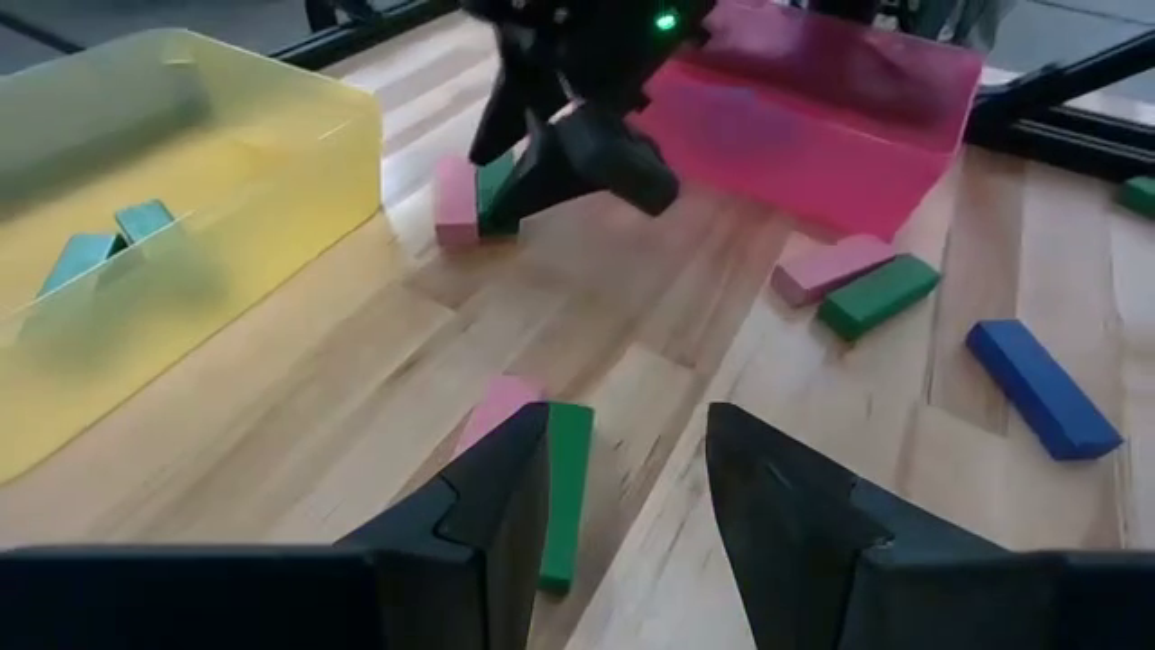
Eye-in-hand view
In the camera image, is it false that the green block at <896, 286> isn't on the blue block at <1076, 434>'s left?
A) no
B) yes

B)

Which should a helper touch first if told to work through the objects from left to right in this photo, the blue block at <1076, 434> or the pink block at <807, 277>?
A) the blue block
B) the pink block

B)

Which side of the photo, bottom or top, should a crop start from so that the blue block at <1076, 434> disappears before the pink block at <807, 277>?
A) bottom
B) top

A)

